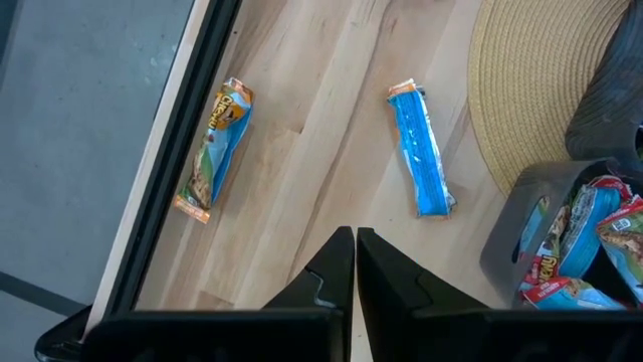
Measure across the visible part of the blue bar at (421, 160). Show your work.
Real span ≈ 12.3 cm
Edges: (400, 82), (437, 215)
Span in the image = √((437 − 400)² + (215 − 82)²) = 138 px
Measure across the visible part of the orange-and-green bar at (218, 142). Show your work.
Real span ≈ 13.2 cm
Edges: (191, 215), (242, 83)
Span in the image = √((242 − 191)² + (215 − 83)²) = 142 px
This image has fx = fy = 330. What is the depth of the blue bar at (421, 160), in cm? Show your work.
Depth = focal length × real span ÷ span in the image = 330 × 12.3 ÷ 138 = 29.4 cm
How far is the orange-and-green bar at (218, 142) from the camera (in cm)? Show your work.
Depth = focal length × real span ÷ span in the image = 330 × 13.2 ÷ 142 = 30.7 cm
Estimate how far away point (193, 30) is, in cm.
29.4
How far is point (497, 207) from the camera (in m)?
0.31
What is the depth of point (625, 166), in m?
0.23
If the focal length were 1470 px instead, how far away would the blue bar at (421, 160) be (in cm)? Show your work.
Depth = focal length × real span ÷ span in the image = 1470 × 12.3 ÷ 138 = 131.0 cm
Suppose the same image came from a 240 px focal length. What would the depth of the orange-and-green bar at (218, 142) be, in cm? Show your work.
Depth = focal length × real span ÷ span in the image = 240 × 13.2 ÷ 142 = 22.3 cm
